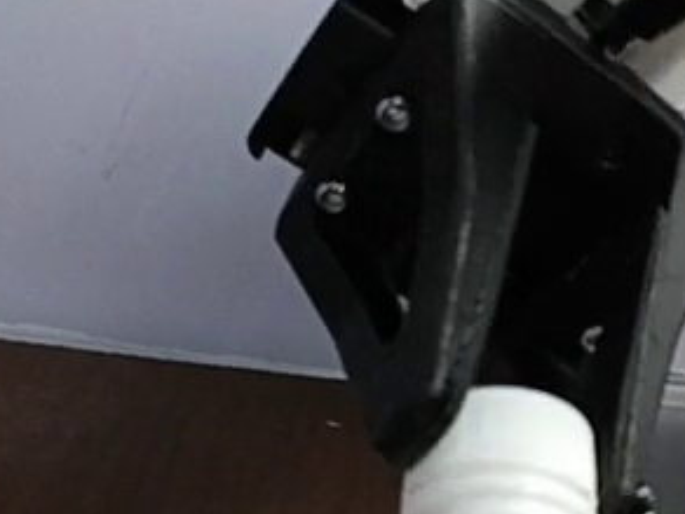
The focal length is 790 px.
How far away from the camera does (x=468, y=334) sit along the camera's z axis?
9.8 cm

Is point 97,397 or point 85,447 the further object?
point 97,397

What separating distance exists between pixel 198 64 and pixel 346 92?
545mm

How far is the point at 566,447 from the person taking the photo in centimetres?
9.2

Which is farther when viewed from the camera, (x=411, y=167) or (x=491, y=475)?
(x=411, y=167)

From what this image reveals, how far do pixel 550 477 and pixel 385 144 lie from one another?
0.246 ft

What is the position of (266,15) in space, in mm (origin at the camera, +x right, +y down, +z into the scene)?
(-68, -204, 652)

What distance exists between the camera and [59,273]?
0.77 meters

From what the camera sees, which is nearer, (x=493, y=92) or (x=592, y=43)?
(x=493, y=92)

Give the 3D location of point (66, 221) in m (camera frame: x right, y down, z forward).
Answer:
(-0.271, -0.038, 0.749)

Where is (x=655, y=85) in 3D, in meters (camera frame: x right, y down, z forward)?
(0.066, -0.038, 0.159)

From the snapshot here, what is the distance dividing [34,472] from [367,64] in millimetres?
515

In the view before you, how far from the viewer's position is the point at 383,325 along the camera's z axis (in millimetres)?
121

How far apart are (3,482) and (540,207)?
0.53 metres

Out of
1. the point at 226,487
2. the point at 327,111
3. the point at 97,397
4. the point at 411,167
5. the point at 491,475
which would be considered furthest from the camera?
the point at 97,397

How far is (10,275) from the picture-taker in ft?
2.56

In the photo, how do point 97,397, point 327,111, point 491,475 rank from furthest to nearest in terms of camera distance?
1. point 97,397
2. point 327,111
3. point 491,475

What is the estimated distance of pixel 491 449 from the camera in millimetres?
90

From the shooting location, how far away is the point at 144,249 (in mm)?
753

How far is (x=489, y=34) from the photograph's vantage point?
0.421 ft

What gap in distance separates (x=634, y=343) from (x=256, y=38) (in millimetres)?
597

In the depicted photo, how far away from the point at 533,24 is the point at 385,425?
0.08 m

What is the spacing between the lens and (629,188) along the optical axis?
5.58 inches
